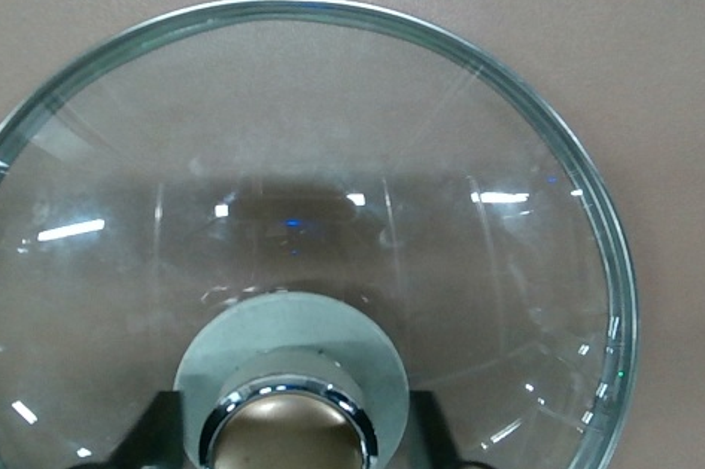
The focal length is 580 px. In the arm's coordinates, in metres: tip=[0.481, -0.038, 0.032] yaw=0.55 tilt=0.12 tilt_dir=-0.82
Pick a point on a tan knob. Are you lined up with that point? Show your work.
Tan knob: pixel (286, 462)
Spot straight below the gripper: (294, 418)
Error right in the picture ≈ -0.001 m
Error up in the picture ≈ 0.003 m
Picture right, in the arm's axes = (cos(yaw), sin(yaw)) = (cos(0.55), sin(0.55)) = (0.853, 0.523)
Picture up, in the arm's axes = (-sin(yaw), cos(yaw)) = (-0.523, 0.853)
Move = error right × picture right + error up × picture up = -0.001 × (0.853, 0.523) + 0.003 × (-0.523, 0.853) = (-0.002, 0.002) m
Target = tip + move = (0.481, -0.038) + (-0.002, 0.002) = (0.479, -0.036) m
Distance to move = √((-0.002)² + 0.002²) = 0.003 m
Lined up (within 0.02 m)? 0.003 < 0.02, so yes
